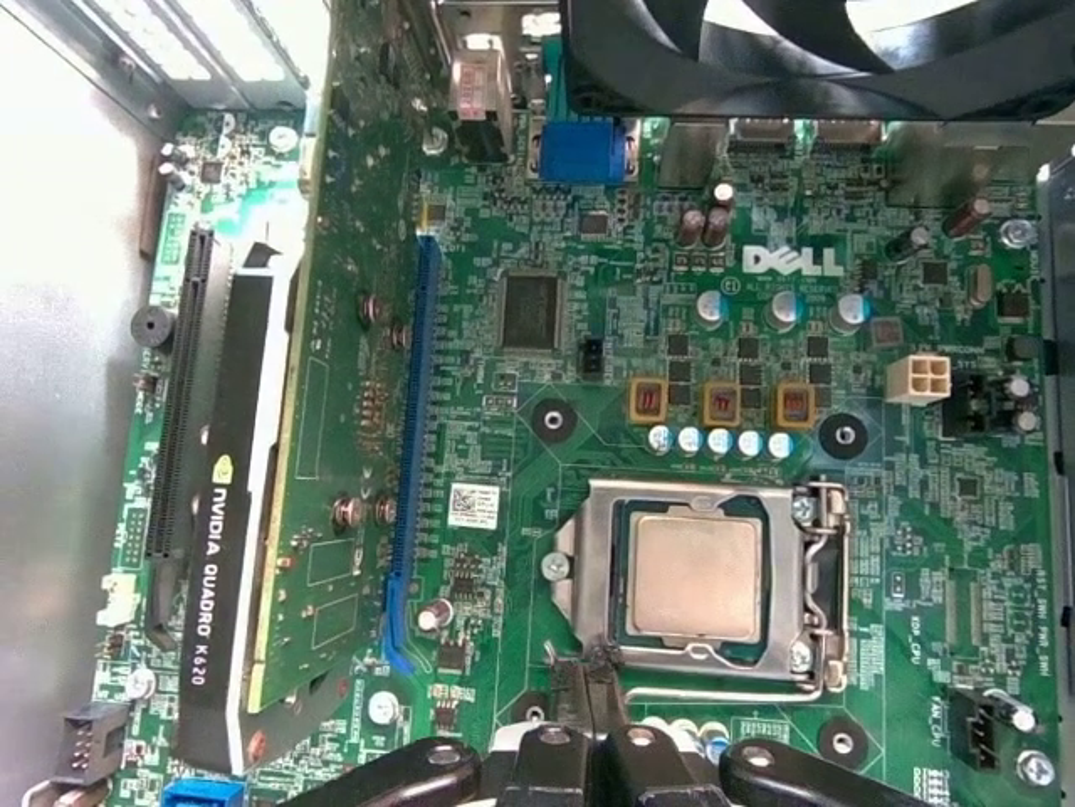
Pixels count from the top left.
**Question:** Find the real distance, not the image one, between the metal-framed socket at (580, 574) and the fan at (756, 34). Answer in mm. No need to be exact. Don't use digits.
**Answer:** one hundred twenty-five millimetres

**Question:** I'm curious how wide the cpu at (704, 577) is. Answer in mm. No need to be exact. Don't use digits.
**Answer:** thirty-two millimetres

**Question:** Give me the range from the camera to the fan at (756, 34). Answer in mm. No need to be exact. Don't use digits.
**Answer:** one hundred twenty-nine millimetres

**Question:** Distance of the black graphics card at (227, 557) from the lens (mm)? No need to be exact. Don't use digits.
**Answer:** one hundred seven millimetres

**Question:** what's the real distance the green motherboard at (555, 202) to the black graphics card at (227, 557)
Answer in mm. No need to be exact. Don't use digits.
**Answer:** one hundred twenty-six millimetres

